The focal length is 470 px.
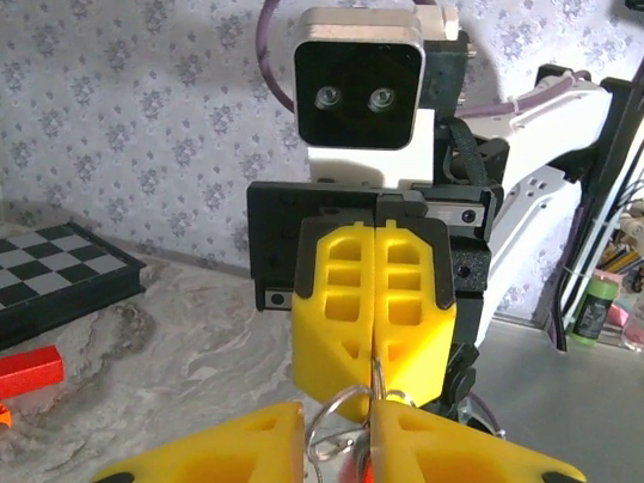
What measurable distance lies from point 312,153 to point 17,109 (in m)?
0.806

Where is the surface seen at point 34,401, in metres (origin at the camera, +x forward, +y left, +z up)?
(0.468, 0.290, -0.160)

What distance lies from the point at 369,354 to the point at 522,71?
0.662 metres

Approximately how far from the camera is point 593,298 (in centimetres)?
73.4

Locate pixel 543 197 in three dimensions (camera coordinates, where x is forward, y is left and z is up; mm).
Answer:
(452, -215, 42)

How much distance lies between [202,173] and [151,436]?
0.454m

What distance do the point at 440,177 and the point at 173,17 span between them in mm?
586

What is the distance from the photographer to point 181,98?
74.7 centimetres

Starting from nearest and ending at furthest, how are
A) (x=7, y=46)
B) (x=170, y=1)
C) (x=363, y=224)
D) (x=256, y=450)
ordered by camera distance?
1. (x=256, y=450)
2. (x=363, y=224)
3. (x=170, y=1)
4. (x=7, y=46)

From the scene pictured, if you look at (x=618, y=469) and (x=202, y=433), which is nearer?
(x=202, y=433)

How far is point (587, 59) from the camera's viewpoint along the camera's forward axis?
64.9cm

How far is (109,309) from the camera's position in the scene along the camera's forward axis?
62.6cm

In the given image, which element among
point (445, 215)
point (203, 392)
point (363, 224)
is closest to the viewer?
point (363, 224)

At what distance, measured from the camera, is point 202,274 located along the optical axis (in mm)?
747

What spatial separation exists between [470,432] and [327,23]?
0.128 metres

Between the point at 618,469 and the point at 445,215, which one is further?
the point at 618,469

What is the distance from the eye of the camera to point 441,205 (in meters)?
0.193

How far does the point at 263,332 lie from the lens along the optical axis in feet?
2.098

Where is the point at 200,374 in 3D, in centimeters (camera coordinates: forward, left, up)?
(54.5, 14.2, -15.6)

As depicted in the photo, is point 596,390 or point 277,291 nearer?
point 277,291

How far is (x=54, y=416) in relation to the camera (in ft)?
1.495

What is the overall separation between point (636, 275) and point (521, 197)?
0.648m

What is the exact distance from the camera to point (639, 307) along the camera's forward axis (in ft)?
2.542
